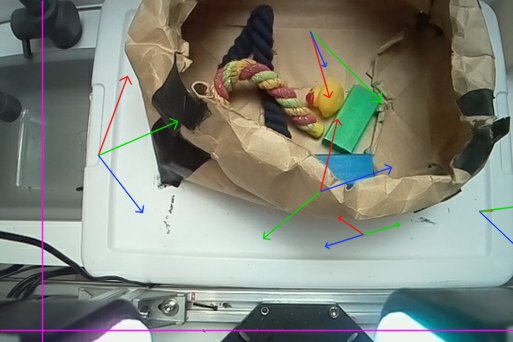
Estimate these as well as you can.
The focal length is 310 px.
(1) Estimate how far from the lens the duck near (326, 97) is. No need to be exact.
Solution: About 27cm.
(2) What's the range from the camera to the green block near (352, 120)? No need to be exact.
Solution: About 28cm.
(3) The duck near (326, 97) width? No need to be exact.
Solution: About 3cm.
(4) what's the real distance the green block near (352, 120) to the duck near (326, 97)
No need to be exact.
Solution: About 3cm.
